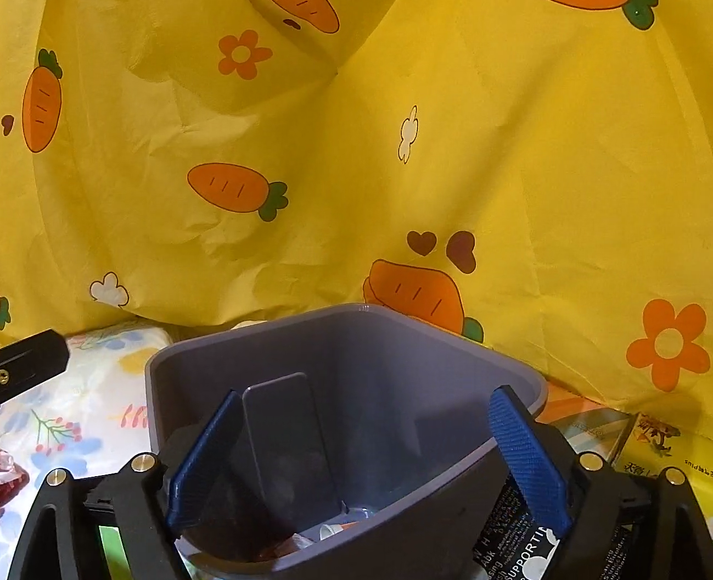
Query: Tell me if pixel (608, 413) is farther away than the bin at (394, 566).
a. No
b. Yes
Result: b.
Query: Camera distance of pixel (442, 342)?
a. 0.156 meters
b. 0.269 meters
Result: b.
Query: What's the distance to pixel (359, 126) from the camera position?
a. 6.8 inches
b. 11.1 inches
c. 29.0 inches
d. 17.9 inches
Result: d.
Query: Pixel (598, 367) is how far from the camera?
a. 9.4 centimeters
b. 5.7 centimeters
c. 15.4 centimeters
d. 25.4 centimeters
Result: d.
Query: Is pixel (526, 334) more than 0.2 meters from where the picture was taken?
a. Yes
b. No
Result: a.
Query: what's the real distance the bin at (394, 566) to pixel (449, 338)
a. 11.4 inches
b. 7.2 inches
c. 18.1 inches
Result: b.
